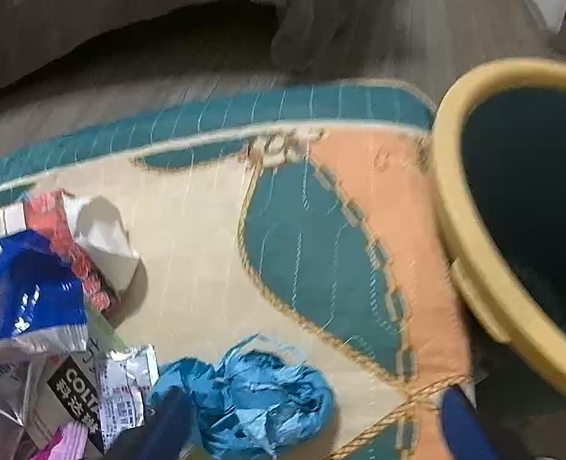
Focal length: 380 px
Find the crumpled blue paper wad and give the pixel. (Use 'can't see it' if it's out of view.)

(253, 404)

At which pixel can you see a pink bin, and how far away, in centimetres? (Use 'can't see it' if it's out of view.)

can't see it

